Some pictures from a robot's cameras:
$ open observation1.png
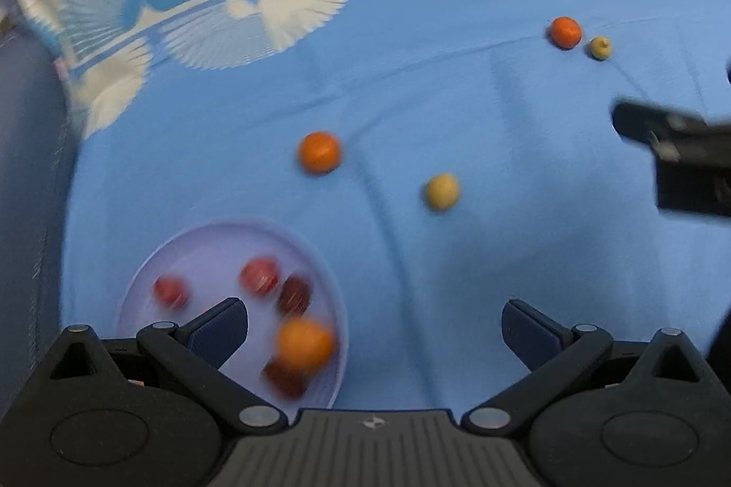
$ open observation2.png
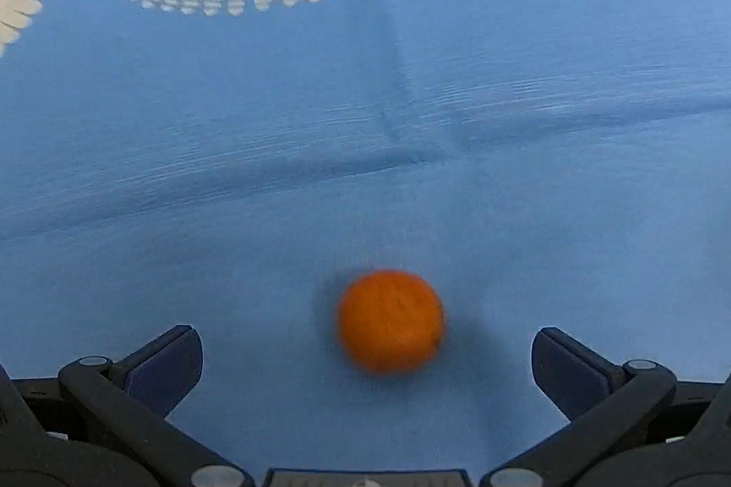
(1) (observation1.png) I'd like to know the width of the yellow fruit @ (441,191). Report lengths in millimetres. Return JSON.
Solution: {"result_mm": 31}
